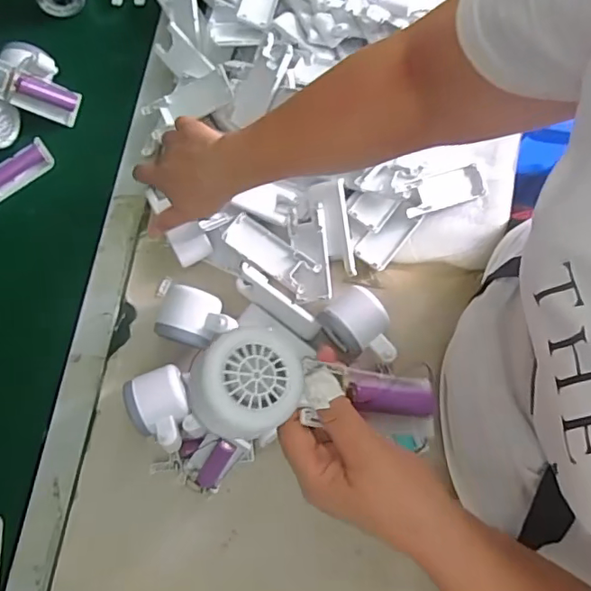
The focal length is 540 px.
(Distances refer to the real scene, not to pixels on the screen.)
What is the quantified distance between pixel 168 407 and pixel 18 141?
36.2 centimetres

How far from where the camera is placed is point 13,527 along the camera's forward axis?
1.710 ft

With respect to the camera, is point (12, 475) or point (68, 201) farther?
point (68, 201)

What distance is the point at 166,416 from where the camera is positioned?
50.8cm

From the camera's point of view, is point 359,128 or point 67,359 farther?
point 67,359

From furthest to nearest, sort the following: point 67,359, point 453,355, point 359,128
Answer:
point 67,359
point 453,355
point 359,128

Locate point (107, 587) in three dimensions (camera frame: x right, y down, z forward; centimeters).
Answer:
(-17.8, 27.5, 50.3)

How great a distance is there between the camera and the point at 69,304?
58.0 cm

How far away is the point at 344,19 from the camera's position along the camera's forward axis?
1.885ft

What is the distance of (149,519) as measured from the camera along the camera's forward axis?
1.720 ft

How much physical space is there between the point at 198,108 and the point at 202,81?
30mm

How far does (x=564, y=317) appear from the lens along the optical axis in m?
0.247

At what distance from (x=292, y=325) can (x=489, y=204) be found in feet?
0.847

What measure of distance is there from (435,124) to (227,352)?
21.4 cm

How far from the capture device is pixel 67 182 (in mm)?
620

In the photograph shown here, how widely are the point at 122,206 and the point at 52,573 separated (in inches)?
14.97

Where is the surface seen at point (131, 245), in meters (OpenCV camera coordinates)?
(-0.184, -0.056, 0.591)

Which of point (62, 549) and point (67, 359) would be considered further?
point (67, 359)

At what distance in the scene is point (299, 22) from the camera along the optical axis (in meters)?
0.601

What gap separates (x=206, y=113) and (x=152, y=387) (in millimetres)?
302

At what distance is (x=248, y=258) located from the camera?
56.8 cm

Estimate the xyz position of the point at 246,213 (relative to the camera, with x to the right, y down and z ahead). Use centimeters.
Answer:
(-5.3, -8.8, 57.3)

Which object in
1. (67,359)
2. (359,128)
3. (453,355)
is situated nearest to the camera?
(359,128)
